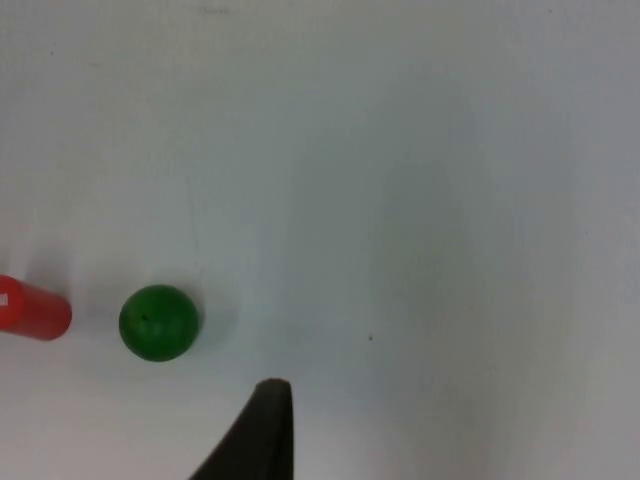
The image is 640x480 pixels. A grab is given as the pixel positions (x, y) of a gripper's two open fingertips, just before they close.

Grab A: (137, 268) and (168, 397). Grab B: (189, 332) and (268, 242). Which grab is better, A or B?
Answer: A

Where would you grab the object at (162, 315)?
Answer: [[137, 376], [194, 278]]

